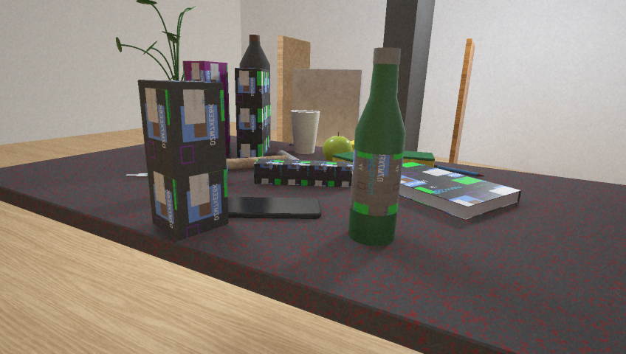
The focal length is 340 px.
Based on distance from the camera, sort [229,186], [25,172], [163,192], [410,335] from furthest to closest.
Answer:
[25,172] → [229,186] → [163,192] → [410,335]

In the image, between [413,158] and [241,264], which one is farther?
[413,158]

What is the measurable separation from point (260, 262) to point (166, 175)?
0.154 metres

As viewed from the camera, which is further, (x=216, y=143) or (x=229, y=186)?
(x=229, y=186)

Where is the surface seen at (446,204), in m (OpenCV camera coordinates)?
(0.210, 0.043, 0.531)

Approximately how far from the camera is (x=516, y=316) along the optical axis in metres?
0.298

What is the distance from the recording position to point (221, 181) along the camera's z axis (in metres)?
0.443

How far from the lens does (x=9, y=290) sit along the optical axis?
131.1 centimetres

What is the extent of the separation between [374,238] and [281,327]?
888 millimetres

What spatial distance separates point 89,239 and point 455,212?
184.5 centimetres

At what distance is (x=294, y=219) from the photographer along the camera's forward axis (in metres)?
0.489

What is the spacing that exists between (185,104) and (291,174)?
11.28 inches

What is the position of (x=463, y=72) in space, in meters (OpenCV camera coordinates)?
(0.968, -0.670, 2.170)

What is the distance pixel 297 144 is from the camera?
0.918 m

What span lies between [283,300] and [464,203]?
31.8cm

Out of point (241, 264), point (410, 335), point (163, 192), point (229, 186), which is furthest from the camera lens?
point (229, 186)

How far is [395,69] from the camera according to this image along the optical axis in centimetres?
37.7

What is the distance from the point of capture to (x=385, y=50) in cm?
36.9

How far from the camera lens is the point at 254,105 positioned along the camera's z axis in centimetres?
80.1

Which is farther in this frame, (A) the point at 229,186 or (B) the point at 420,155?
(B) the point at 420,155

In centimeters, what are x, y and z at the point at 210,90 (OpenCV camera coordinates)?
(-12.2, -10.4, 40.4)

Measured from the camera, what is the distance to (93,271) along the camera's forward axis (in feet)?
4.781

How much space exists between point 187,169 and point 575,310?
421 mm
